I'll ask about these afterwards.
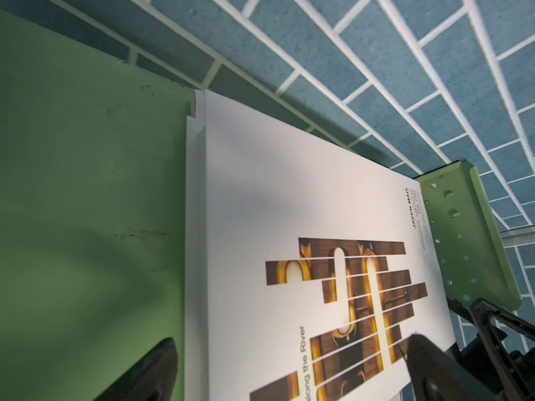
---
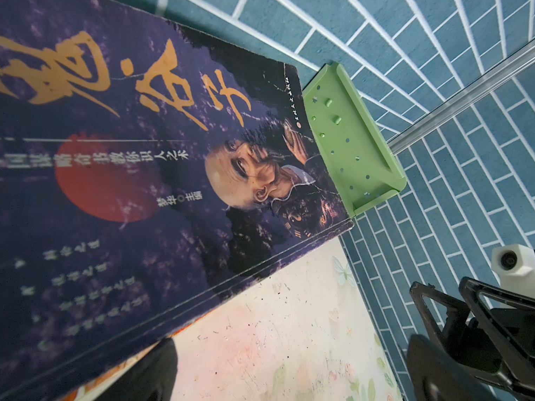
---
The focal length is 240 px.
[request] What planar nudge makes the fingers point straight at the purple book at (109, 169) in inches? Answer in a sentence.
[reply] Translate 3.1 in left and 2.2 in up.
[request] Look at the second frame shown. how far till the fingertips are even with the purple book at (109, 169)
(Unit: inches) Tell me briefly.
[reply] Roughly 1.3 in.
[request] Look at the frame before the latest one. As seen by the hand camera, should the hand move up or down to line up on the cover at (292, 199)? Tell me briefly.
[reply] Up in the wrist-cam view.
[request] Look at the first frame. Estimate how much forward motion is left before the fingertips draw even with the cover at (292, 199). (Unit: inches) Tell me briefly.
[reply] About 2.9 in along the axis.
